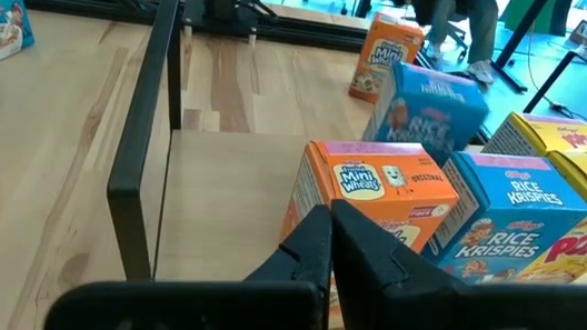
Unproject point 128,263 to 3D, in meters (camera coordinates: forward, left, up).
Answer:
(0.164, 0.074, -0.044)

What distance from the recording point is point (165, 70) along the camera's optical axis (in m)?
0.197

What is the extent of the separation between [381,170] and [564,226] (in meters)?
0.120

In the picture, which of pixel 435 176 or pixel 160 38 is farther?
pixel 160 38

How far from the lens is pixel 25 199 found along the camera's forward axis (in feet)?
1.047

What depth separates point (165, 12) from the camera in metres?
0.237

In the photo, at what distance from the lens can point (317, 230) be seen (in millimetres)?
82

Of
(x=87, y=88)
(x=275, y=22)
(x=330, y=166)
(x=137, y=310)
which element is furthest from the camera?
(x=275, y=22)

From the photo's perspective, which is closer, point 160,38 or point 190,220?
point 160,38

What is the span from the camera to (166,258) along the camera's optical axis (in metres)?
0.261

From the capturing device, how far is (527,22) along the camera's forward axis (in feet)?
9.737

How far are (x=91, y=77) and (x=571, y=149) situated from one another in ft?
1.679

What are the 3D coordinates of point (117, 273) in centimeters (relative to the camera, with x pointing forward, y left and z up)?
(29.0, 14.0, -8.6)

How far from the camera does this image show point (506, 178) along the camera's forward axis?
0.203 metres

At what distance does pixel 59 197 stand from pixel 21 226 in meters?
0.037

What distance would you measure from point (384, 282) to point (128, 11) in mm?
653

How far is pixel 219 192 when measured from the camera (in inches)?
12.37

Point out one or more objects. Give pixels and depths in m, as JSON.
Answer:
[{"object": "orange box", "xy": [375, 190], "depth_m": 0.174}]
